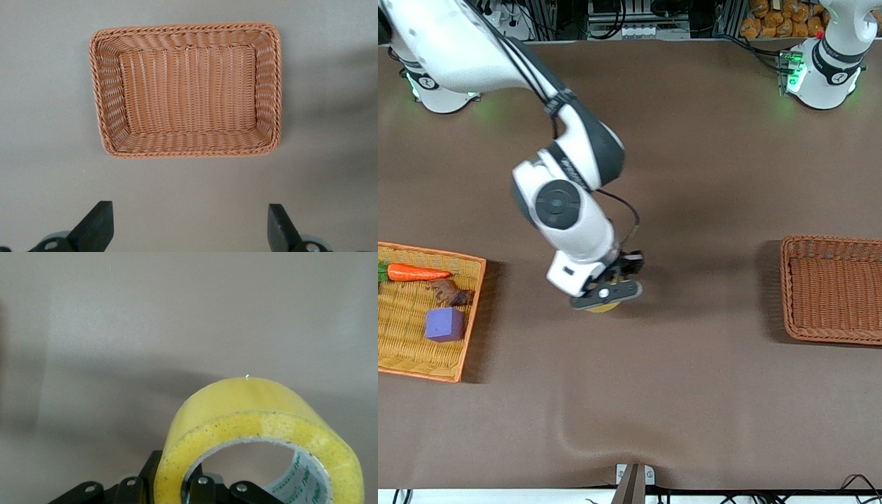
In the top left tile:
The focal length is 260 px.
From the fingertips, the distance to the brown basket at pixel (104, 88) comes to 16 inches.
